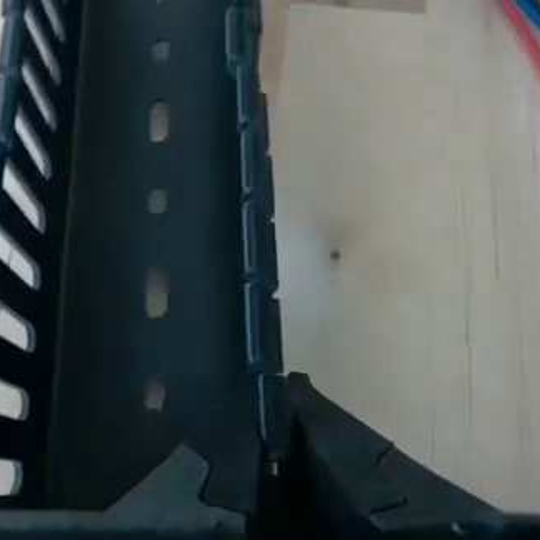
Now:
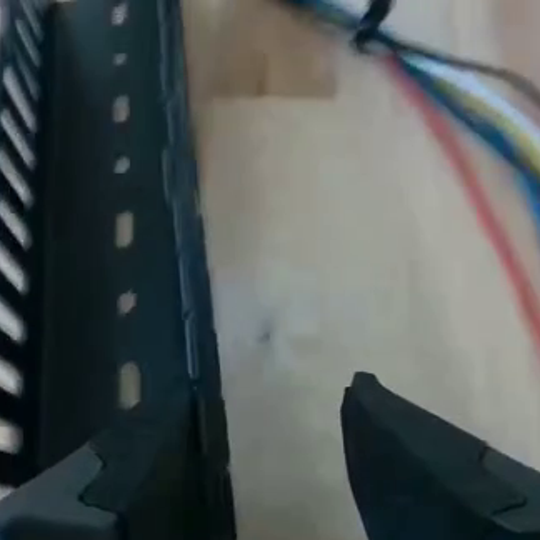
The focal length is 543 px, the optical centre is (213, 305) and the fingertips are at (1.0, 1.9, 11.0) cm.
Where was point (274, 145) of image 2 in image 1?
[354, 59]
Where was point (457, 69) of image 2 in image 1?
out of view
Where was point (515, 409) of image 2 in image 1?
out of view
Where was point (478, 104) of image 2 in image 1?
out of view
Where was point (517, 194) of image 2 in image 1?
out of view
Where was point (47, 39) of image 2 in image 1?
out of view
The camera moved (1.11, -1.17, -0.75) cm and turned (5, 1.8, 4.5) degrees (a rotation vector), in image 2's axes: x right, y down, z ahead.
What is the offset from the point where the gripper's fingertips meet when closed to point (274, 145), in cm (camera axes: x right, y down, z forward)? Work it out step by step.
Match in image 1: (354, 59)
Lens distortion: small
Corrected for the turn = (354, 59) rotated by (-5, -1.8, -4.5) degrees = (314, 106)
Disparity in x = 314 - 274 = 40 px
Pixels from centre = 314 - 213 = 101 px
Depth = (focal length * move right - pixels from centre * move ahead) / disparity = (543 * 1.11 - 101 * (-0.75)) / 40 = (602.73 - (-75.75)) / 40 = 678.48 / 40 = 17.0 cm
Right of the camera = (x - centre x) * depth / focal length = (274 - 213) * 17.0 / 543 = 1.9 cm
Down from the camera = (y - centre y) * depth / focal length = (145 - 305) * 17.0 / 543 = -5.0 cm
From the fingertips = (right, down, depth) - fingertips = (1.9, -5.0, 17.0) - (1.0, 1.9, 11.0) = (0.9, -6.9, 6.0) cm
Between the fingers? no
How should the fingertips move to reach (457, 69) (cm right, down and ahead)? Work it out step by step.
Match in image 1: out of view, so can't triangulate
Depth by eye ~ 18.8 cm
Right of the camera = (x - centre x) * depth / focal length = (457 - 213) * 18.8 / 543 = 8.4 cm
Down from the camera = (y - centre y) * depth / focal length = (69 - 305) * 18.8 / 543 = -8.2 cm
From the fingertips = (right, down, depth) - fingertips = (8.4, -8.2, 18.8) - (1.0, 1.9, 11.0) = (7.4, -10.1, 7.8) cm
Between the fingers? no
